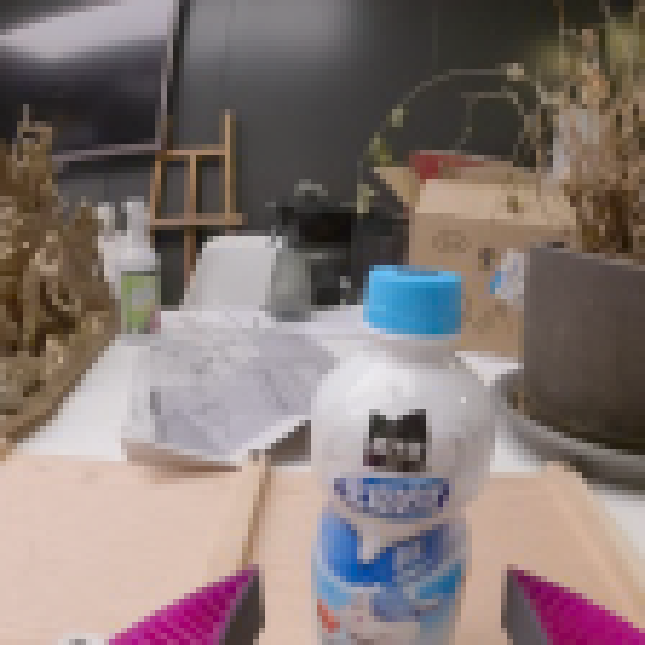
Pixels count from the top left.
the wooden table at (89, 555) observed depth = 0.298 m.
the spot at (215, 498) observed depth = 0.377 m.
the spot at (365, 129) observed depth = 2.368 m.
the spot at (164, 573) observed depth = 0.289 m.
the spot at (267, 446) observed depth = 0.432 m.
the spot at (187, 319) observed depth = 0.904 m.
